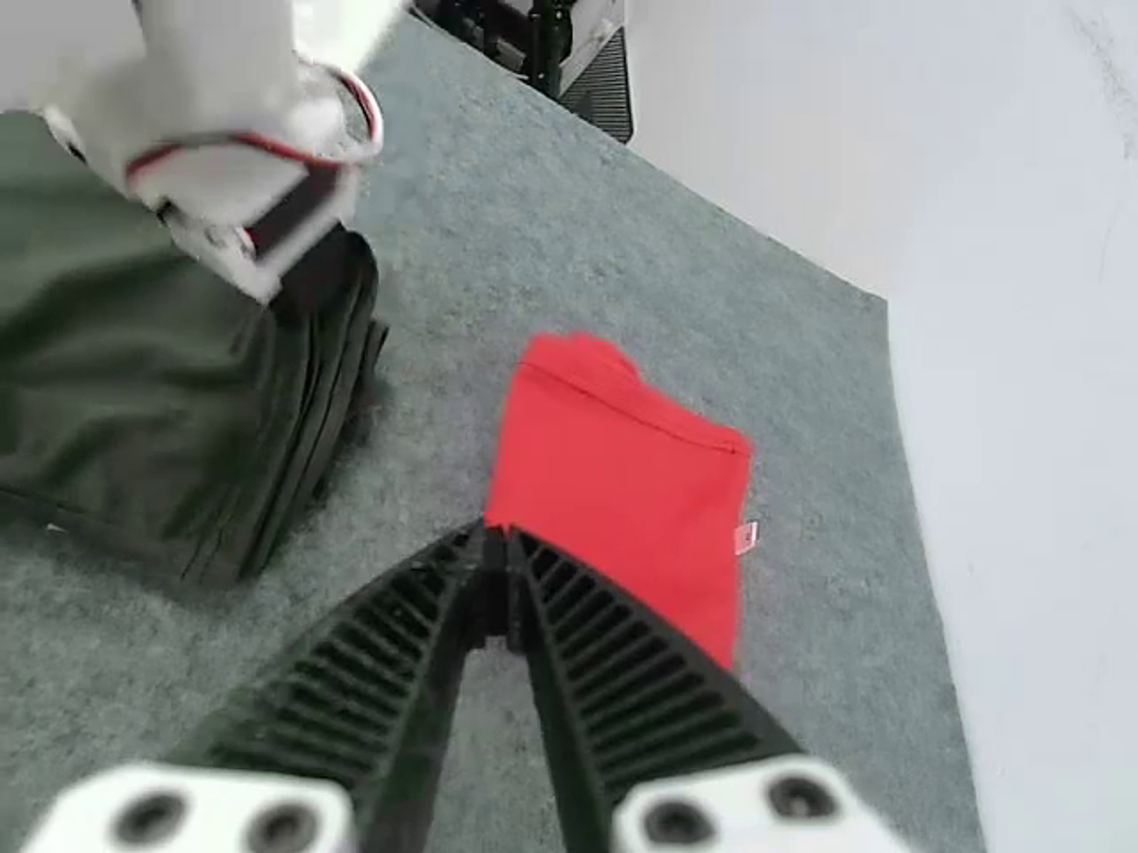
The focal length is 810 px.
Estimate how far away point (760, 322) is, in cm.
61.6
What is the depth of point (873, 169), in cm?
79.9
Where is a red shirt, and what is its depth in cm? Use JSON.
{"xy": [614, 489], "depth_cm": 41.8}
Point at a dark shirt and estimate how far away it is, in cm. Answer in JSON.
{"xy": [144, 409], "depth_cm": 32.2}
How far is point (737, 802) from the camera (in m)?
0.074
